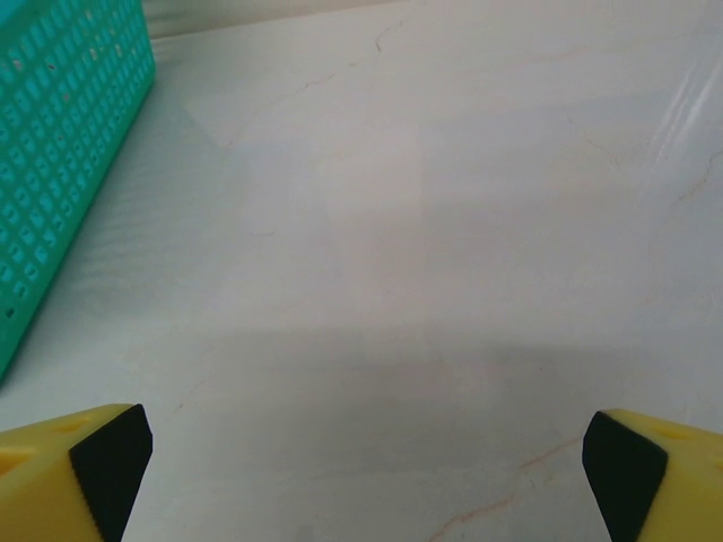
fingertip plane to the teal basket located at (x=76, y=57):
18.1 centimetres
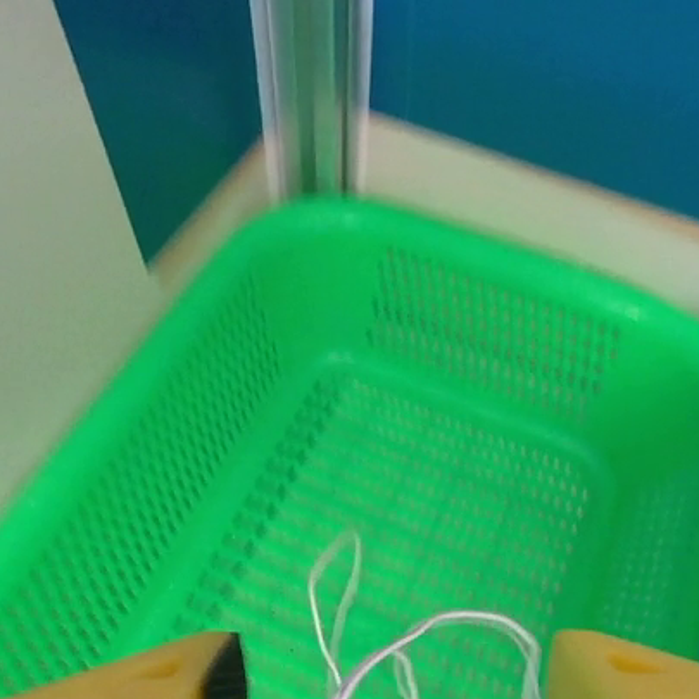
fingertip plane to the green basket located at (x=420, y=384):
29.8 centimetres
